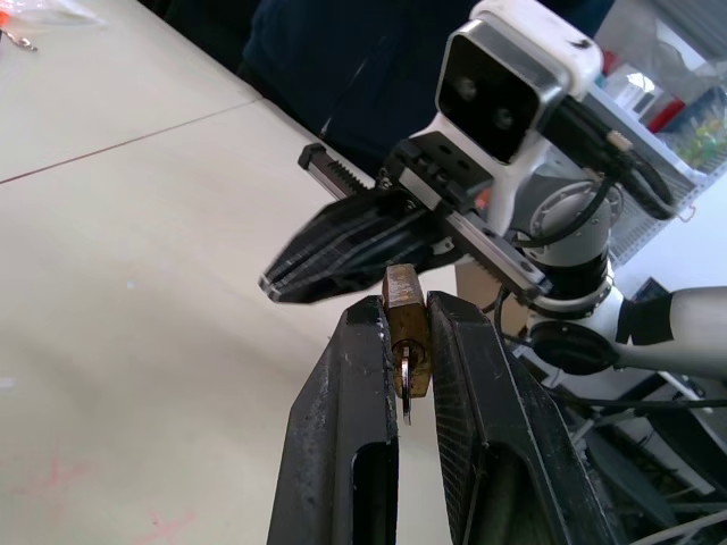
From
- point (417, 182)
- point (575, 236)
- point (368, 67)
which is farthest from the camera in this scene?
point (368, 67)

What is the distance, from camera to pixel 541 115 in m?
0.146

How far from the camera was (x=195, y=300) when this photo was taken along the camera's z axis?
0.294 m

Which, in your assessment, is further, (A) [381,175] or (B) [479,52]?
(A) [381,175]

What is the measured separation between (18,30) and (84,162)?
7.68 inches

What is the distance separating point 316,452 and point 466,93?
0.465ft

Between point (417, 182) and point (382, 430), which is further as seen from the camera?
point (417, 182)

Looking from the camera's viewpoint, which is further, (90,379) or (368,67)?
(368,67)

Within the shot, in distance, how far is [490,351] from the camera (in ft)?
0.238

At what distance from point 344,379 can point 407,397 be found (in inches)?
1.06

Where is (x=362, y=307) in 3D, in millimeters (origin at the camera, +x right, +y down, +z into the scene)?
(0, 7, 92)

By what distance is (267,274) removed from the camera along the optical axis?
131 mm

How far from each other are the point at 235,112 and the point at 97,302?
0.406 meters

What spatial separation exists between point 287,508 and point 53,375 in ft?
0.659

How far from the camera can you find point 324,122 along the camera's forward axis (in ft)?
2.335

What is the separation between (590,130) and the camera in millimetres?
148

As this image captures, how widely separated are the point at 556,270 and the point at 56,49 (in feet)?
1.603

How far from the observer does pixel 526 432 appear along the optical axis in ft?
0.198

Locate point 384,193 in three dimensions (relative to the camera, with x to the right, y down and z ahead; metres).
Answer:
(0.008, -0.031, 0.173)

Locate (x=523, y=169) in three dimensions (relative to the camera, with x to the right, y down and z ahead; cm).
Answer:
(6.5, -4.2, 18.3)

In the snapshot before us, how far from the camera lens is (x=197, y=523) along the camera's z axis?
0.638 ft

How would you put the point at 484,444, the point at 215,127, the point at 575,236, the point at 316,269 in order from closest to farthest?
the point at 484,444
the point at 316,269
the point at 575,236
the point at 215,127

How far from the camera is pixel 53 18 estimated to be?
0.464 meters
